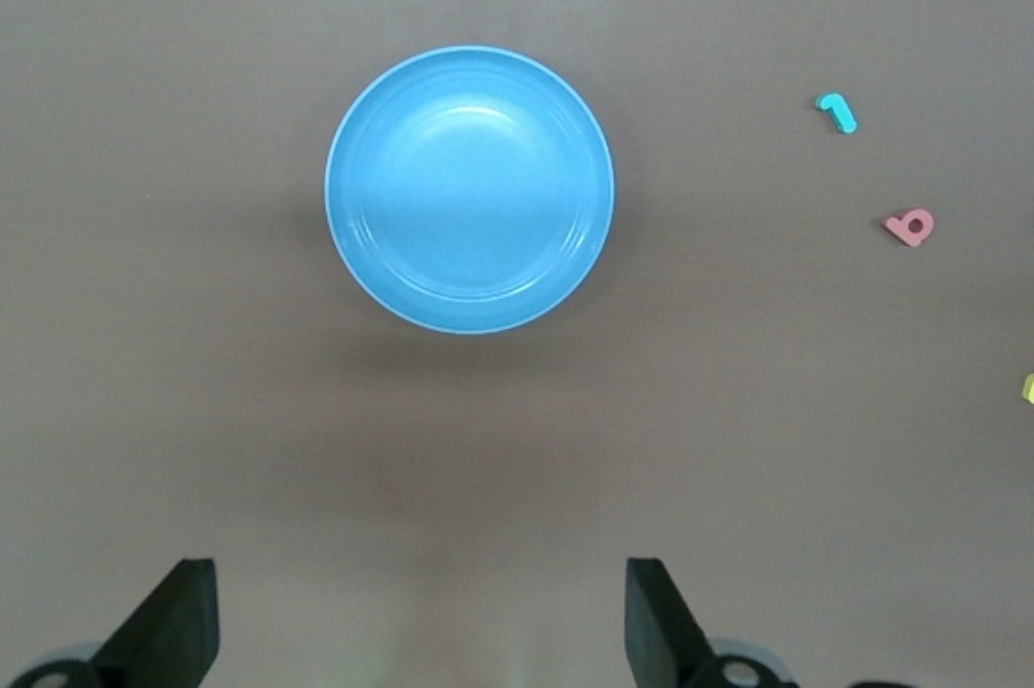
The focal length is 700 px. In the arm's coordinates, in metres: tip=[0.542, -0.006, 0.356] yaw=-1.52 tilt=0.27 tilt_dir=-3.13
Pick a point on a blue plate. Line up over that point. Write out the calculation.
Blue plate: at (471, 190)
Where the gripper would land: (456, 224)
Gap right in the picture ~ 0.011 m
Gap up in the picture ~ 0.023 m
Picture right, in the arm's axes = (cos(yaw), sin(yaw)) = (cos(-1.52), sin(-1.52)) = (0.051, -0.999)
Picture up, in the arm's axes = (-sin(yaw), cos(yaw)) = (0.999, 0.051)
Move = gap right * picture right + gap up * picture up = 0.011 * (0.051, -0.999) + 0.023 * (0.999, 0.051) = (0.024, -0.010) m
Goal = tip + move = (0.542, -0.006) + (0.024, -0.010) = (0.566, -0.016) m
Length of the move = sqrt(0.024**2 + (-0.010)**2) = 0.026 m
Already lined up (within 0.02 m)? 0.026 >= 0.02, so no
